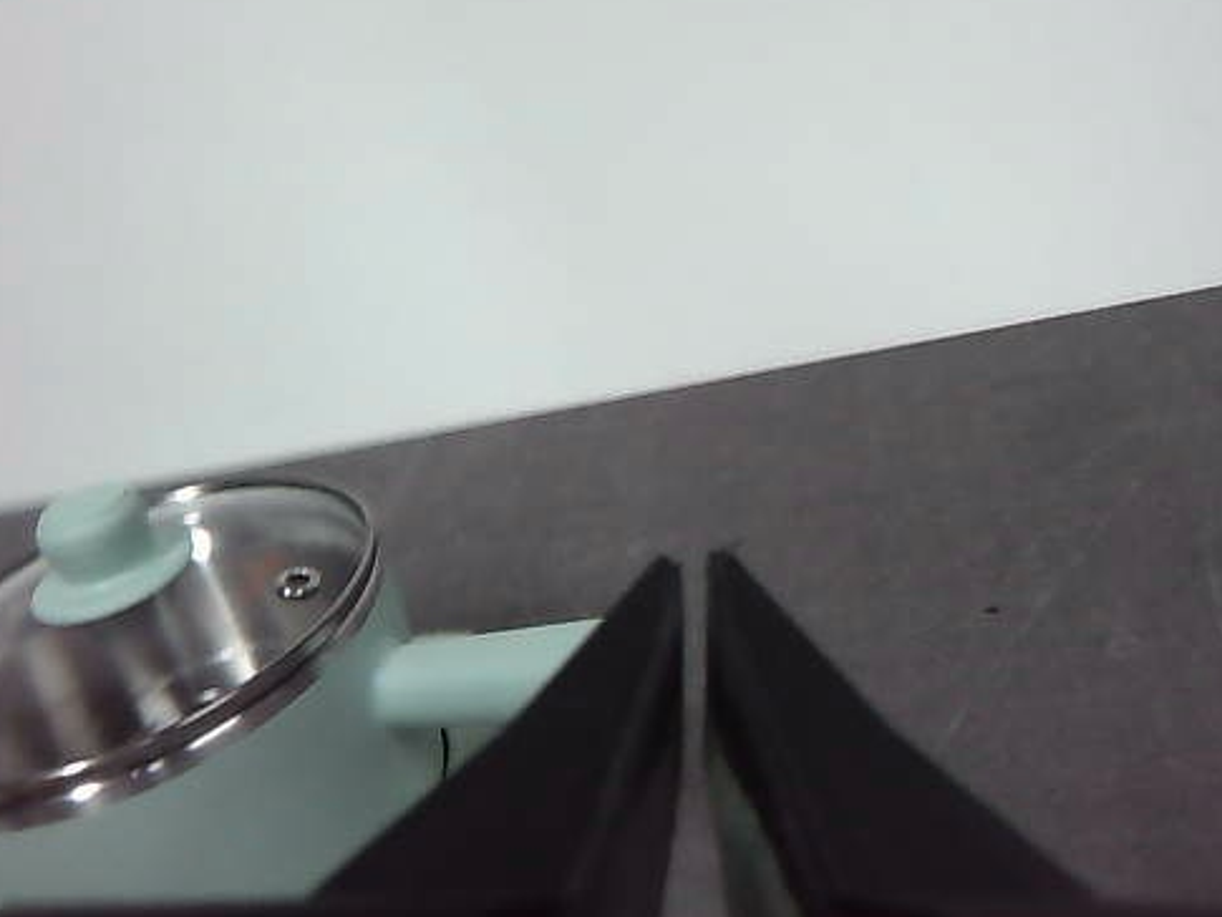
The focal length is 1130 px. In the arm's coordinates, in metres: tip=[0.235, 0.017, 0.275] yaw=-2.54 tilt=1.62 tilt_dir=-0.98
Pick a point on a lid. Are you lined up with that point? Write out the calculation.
Lid: at (127, 651)
Where the gripper would land, going straight down: below the image
Gap right in the image ≈ -0.222 m
Gap up in the image ≈ 0.225 m
Image right, in the arm's axes = (cos(yaw), sin(yaw)) = (cos(-2.54), sin(-2.54)) = (-0.824, -0.566)
Image up, in the arm's axes = (-sin(yaw), cos(yaw)) = (0.566, -0.824)
Move = gap right × image right + gap up × image up = -0.222 × (-0.824, -0.566) + 0.225 × (0.566, -0.824) = (0.310, -0.060) m
Goal = tip + move = (0.235, 0.017) + (0.310, -0.060) = (0.545, -0.043) m
Distance to move = √(0.310² + (-0.060)²) = 0.316 m
Lined up (within 0.02 m)? 0.316 ≥ 0.02, so no
